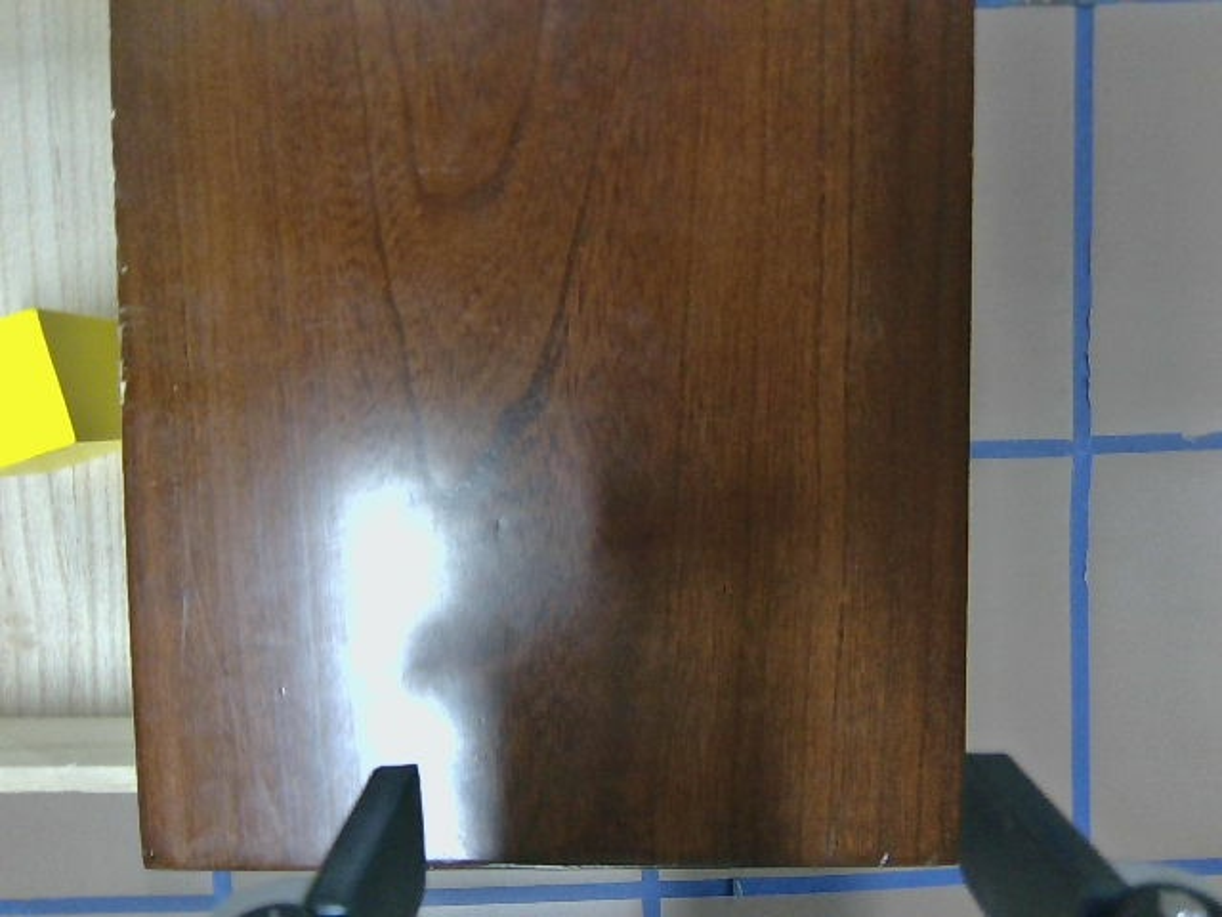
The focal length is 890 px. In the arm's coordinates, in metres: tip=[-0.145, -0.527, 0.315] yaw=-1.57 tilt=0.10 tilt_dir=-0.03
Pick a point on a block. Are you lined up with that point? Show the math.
Block: at (58, 354)
Where the gripper would land: (659, 643)
Gap right in the picture ≈ -0.210 m
Gap up in the picture ≈ 0.097 m
Picture right, in the arm's axes = (cos(yaw), sin(yaw)) = (cos(-1.57), sin(-1.57)) = (0.001, -1.000)
Picture up, in the arm's axes = (-sin(yaw), cos(yaw)) = (1.000, 0.001)
Move = gap right * picture right + gap up * picture up = -0.210 * (0.001, -1.000) + 0.097 * (1.000, 0.001) = (0.097, 0.210) m
New position = tip + move = (-0.145, -0.527) + (0.097, 0.210) = (-0.048, -0.317) m
Length of the move = sqrt(0.097^2 + 0.210^2) = 0.231 m
Lined up (within 0.02 m)? 0.231 >= 0.02, so no
